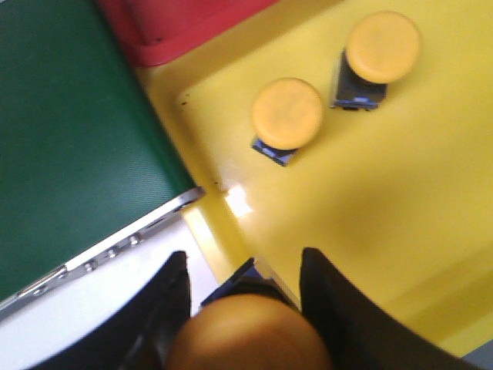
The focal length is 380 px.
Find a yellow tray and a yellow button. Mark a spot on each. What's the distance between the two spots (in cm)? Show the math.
Yellow tray: pixel (387, 192), depth ≈ 26.4 cm
Yellow button: pixel (382, 50), depth ≈ 19.6 cm
Gap in the image plane ≈ 8.1 cm
Depth gap = 26.4 - 19.6 = 6.8 cm
Straight-line distance = √(gap in the image plane² + depth gap²) = √(8.1² + 6.8²) = 10.6 cm
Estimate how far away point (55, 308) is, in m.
0.274
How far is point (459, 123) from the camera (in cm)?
26.4
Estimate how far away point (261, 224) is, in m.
0.267
